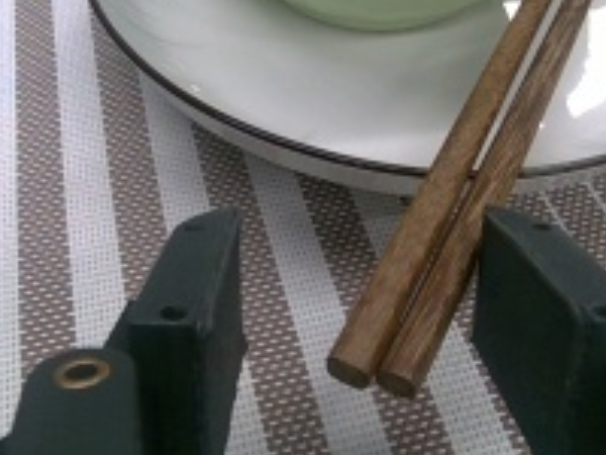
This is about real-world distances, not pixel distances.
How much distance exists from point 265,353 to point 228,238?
0.053m

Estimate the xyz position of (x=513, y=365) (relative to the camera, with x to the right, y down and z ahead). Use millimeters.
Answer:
(28, 18, 87)

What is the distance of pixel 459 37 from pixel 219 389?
0.458ft

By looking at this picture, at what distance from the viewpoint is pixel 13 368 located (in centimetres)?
13.4

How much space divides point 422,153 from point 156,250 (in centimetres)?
6.8

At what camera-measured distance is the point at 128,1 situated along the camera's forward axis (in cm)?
17.2

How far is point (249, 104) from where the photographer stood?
0.551 feet

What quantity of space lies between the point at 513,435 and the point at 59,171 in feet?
0.399

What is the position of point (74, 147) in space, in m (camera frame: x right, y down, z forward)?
(-0.060, -0.021, 0.170)

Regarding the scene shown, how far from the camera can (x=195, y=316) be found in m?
0.072

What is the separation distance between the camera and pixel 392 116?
16.8cm

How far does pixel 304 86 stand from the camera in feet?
0.570

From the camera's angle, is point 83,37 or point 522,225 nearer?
point 522,225

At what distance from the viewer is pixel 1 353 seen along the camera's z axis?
0.444 feet

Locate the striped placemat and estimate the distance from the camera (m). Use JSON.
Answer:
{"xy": [16, 210], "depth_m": 0.157}

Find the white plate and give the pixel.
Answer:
[153, 43]

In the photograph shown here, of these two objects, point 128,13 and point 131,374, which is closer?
point 131,374

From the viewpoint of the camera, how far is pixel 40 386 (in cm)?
6.5
